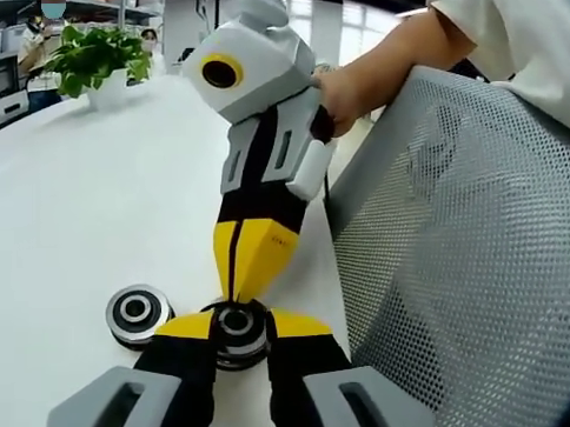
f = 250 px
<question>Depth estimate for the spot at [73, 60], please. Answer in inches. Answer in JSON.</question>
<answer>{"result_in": 16.1}</answer>
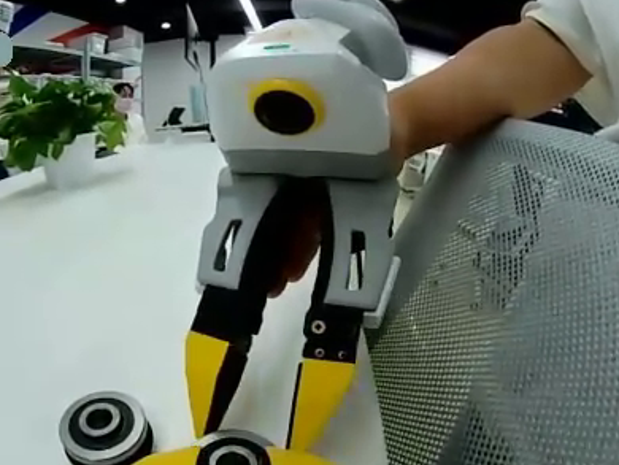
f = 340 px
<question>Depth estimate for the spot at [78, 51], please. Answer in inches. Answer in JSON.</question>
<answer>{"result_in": 98.7}</answer>
